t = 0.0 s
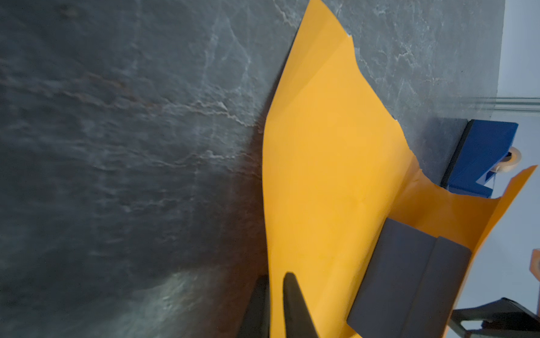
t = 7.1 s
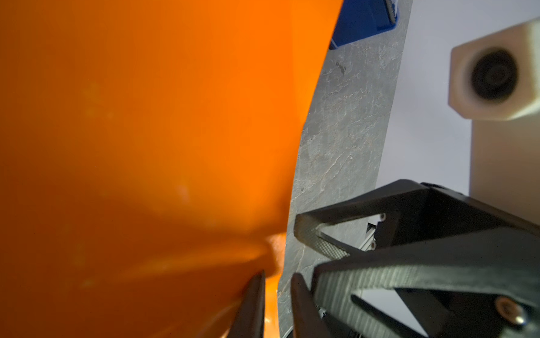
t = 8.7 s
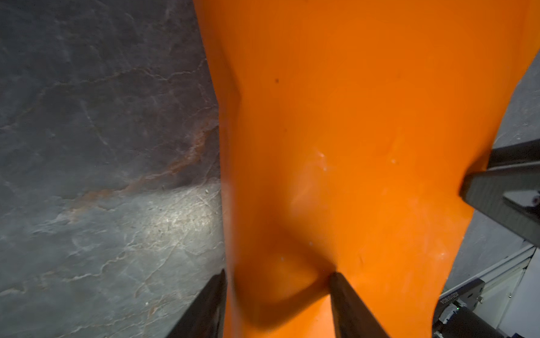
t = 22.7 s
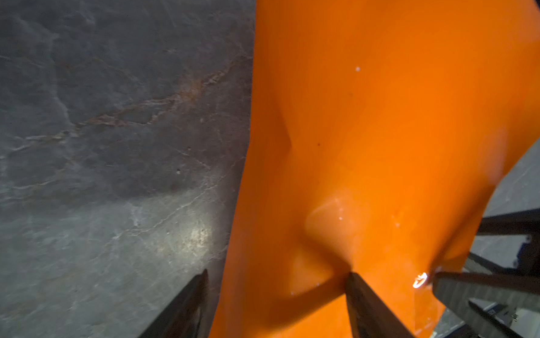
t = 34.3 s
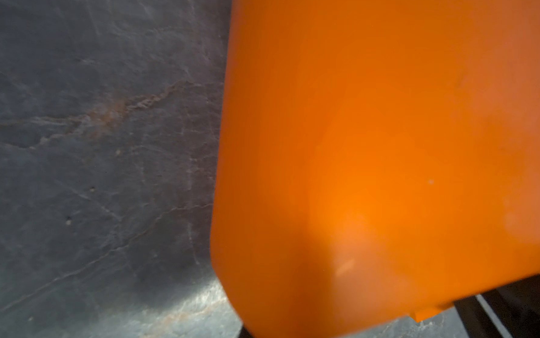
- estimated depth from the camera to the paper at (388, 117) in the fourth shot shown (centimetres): 7
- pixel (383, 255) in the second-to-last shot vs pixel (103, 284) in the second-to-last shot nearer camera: pixel (383, 255) in the second-to-last shot
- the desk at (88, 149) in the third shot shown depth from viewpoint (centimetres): 11
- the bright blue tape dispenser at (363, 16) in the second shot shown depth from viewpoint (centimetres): 17
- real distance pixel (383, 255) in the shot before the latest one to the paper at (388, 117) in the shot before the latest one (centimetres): 7
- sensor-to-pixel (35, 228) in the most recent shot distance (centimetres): 9
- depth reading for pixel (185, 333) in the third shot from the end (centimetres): 6
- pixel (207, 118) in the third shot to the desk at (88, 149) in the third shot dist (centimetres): 6
